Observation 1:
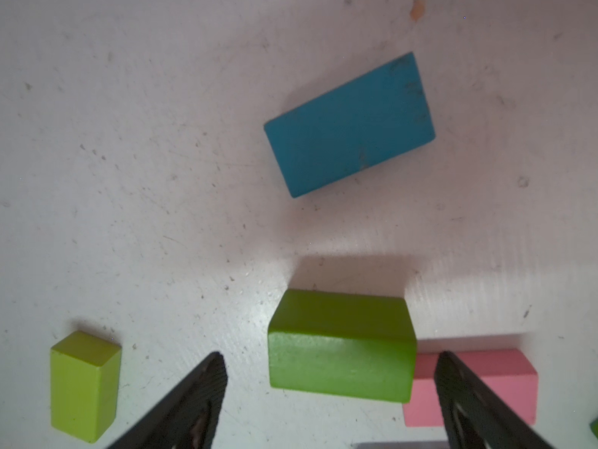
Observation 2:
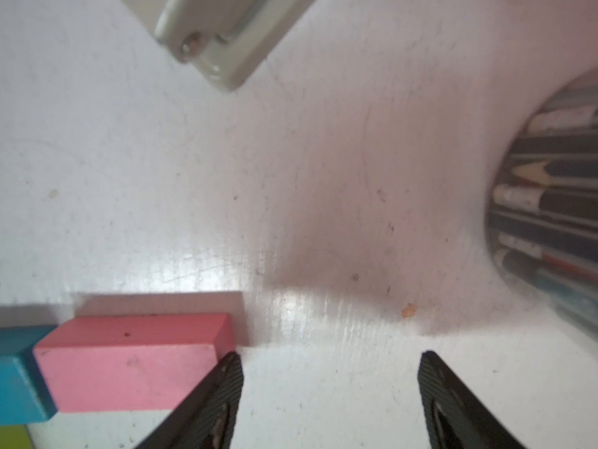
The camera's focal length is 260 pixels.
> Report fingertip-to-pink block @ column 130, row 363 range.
around 7.1 cm
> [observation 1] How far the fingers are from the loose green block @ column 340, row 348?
around 1.2 cm
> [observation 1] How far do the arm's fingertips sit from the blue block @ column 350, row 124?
around 8.4 cm
